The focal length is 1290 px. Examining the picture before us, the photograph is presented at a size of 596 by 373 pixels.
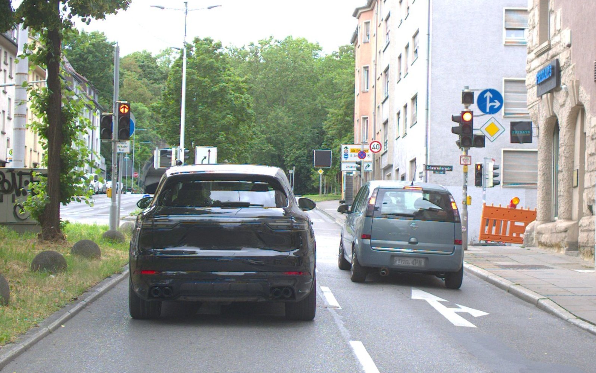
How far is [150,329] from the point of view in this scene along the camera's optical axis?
12893mm

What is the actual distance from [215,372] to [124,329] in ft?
9.47

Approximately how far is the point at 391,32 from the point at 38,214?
160ft

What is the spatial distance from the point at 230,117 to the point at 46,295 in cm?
6024

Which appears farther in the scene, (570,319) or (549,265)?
(549,265)

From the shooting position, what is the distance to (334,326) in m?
13.6

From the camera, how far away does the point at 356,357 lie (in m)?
11.2

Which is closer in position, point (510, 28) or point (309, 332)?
point (309, 332)

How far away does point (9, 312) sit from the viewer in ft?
41.9

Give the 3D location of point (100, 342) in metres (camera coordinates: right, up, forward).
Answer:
(-1.81, -1.41, 11.78)

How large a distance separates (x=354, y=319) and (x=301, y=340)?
2122 mm

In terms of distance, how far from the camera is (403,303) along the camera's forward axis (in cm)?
1655

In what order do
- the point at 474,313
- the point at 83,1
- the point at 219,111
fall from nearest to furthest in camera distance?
the point at 474,313
the point at 83,1
the point at 219,111

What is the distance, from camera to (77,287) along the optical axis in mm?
15720

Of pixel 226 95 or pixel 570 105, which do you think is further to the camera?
pixel 226 95

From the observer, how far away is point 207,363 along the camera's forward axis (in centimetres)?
1060

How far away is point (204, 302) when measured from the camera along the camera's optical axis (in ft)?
42.8

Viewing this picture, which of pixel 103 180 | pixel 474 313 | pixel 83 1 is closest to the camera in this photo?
pixel 474 313

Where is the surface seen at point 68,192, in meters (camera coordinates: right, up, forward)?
(-4.10, -0.10, 23.00)

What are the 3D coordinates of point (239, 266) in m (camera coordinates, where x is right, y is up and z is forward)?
(-0.58, -0.78, 12.76)

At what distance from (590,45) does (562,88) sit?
1995 mm

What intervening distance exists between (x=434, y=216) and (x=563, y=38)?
11.8 metres

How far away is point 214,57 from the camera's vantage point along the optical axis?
244 ft
